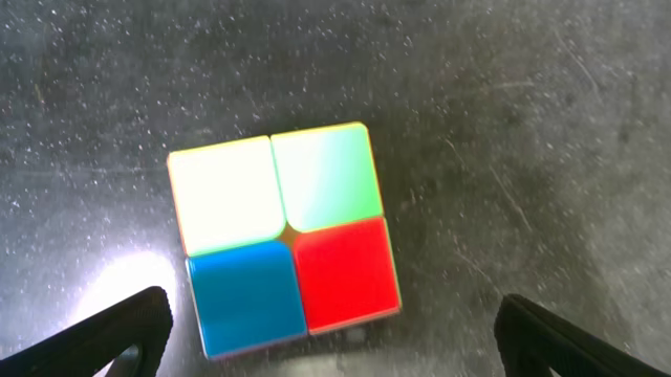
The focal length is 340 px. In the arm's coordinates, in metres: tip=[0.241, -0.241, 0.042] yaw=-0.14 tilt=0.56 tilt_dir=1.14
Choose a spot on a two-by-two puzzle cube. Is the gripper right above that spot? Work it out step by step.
Two-by-two puzzle cube: pixel (283, 236)
Going straight down, the gripper lands at: (334, 297)
Offset right in the image ≈ -0.016 m
Offset up in the image ≈ 0.019 m
Image right, in the arm's axes = (cos(yaw), sin(yaw)) = (cos(-0.14), sin(-0.14)) = (0.990, -0.140)
Image up, in the arm's axes = (-sin(yaw), cos(yaw)) = (0.140, 0.990)
Move = offset right · image right + offset up · image up = -0.016 · (0.990, -0.140) + 0.019 · (0.140, 0.990) = (-0.013, 0.021) m
New position = tip + move = (0.241, -0.241) + (-0.013, 0.021) = (0.228, -0.220) m
Distance to move = √((-0.013)² + 0.021²) = 0.025 m
Lined up (within 0.02 m)? 0.025 ≥ 0.02, so no
